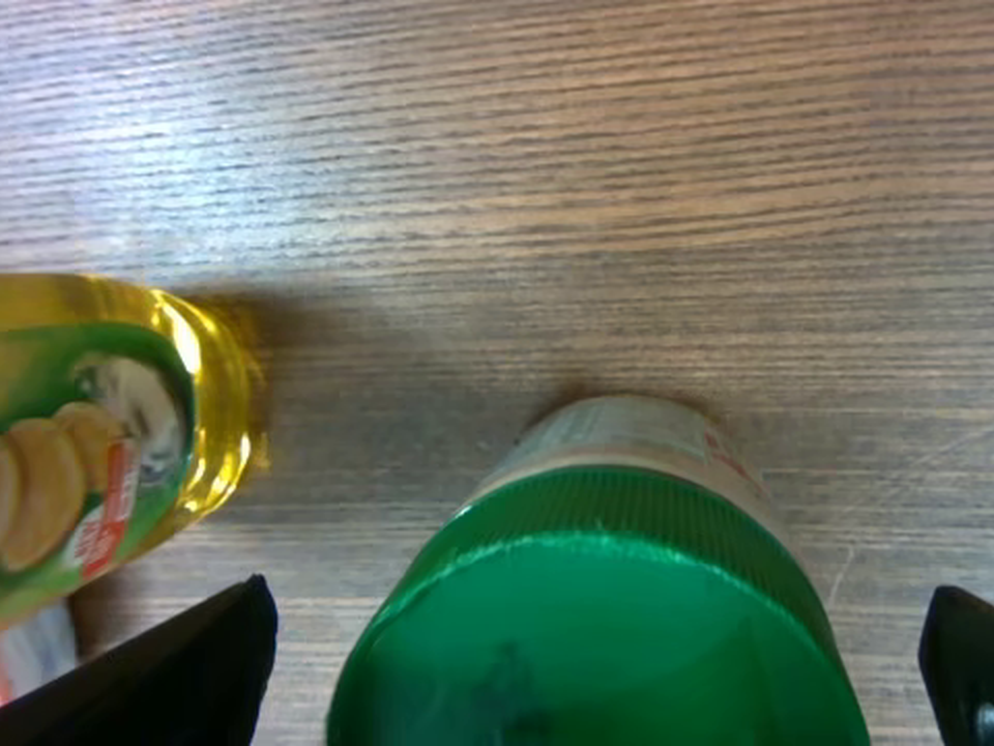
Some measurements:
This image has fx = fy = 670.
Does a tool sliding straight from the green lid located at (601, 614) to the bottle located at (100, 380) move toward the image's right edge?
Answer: no
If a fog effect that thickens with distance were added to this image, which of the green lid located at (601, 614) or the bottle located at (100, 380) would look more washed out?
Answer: the bottle
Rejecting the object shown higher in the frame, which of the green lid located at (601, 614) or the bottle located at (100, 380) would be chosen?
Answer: the green lid
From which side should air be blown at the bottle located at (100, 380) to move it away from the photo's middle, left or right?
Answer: right
